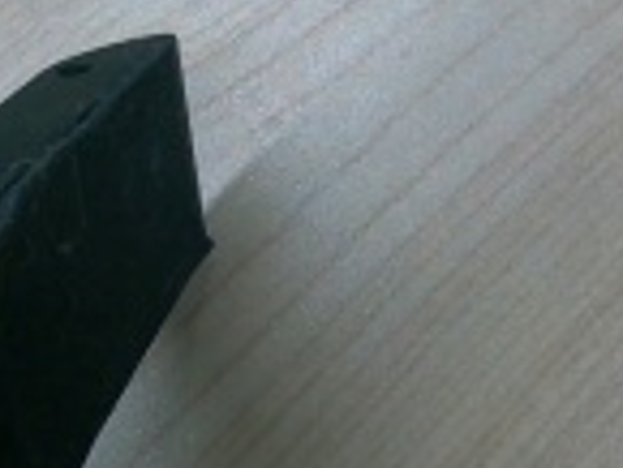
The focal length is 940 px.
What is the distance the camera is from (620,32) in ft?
0.34

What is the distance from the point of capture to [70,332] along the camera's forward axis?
0.226ft

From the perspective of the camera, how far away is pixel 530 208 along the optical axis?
0.10m

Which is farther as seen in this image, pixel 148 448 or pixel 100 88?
pixel 148 448

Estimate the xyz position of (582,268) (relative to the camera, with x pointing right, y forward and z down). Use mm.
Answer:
(29, 97, 4)

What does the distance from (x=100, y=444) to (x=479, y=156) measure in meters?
0.05

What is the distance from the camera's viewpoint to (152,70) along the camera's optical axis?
8.0cm

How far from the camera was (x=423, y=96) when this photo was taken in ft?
0.35

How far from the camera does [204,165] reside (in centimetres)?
10.9

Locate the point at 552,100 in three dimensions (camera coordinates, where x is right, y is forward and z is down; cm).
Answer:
(2.7, 10.3, -1.5)

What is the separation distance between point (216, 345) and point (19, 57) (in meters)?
0.04

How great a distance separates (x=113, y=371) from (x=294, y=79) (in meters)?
0.05

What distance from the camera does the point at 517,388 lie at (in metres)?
0.10

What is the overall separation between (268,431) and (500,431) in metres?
0.02

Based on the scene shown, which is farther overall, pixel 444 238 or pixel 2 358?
pixel 444 238

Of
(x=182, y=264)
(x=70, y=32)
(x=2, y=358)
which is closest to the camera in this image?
(x=2, y=358)

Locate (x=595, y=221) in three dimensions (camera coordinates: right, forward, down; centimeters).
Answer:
(3.1, 9.8, -0.1)

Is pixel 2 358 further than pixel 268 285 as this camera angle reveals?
No

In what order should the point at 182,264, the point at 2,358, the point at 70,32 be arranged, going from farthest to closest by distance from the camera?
the point at 70,32, the point at 182,264, the point at 2,358

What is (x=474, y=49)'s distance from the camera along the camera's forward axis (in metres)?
0.11

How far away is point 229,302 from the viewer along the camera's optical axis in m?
0.10
